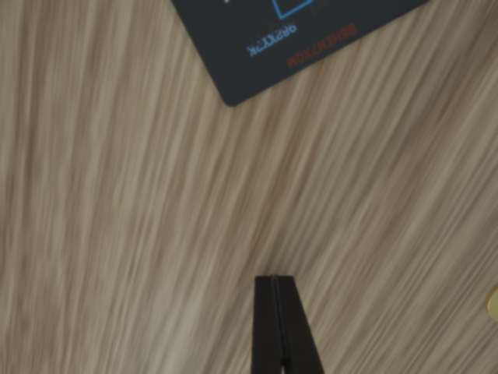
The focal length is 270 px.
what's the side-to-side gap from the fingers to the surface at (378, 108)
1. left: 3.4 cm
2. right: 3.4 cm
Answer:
2
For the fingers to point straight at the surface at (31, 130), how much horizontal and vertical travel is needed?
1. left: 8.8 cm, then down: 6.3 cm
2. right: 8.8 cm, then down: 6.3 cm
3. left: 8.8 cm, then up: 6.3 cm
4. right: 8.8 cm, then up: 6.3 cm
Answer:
3
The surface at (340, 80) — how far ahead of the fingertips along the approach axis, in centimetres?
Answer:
0.6 cm
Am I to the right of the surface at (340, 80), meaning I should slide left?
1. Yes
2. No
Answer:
2
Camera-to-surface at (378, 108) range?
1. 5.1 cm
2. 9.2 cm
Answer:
2
